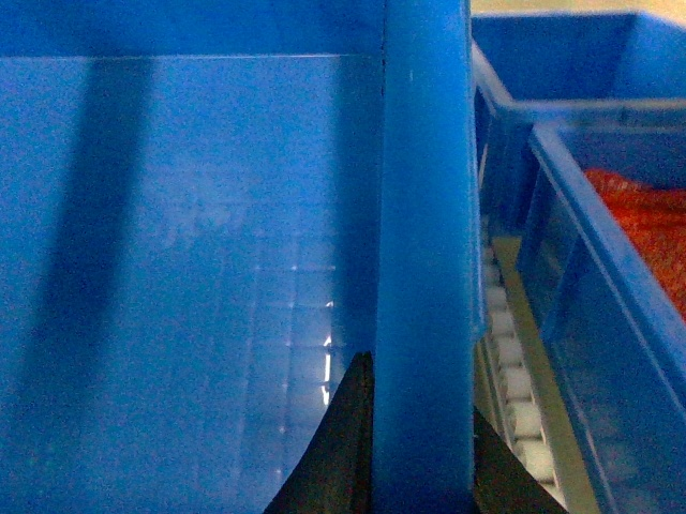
1. Which is closest to the camera between the point at column 198, row 172 and the point at column 507, row 162?
the point at column 198, row 172
2. Which is closest to the camera between the point at column 523, row 453 and the point at column 199, row 221?
the point at column 199, row 221
3. What's the depth of the point at column 229, row 215 in this frame?
roughly 10.1 in
4. How far is the point at column 301, row 236 from me, looking through this camera?
roughly 10.0 in
5. Checking: how far is the point at column 507, row 162 from the point at column 301, row 236?
roughly 11.3 in
6. Work out how far the point at column 523, row 453 is from the point at column 199, row 221.
roughly 12.6 in
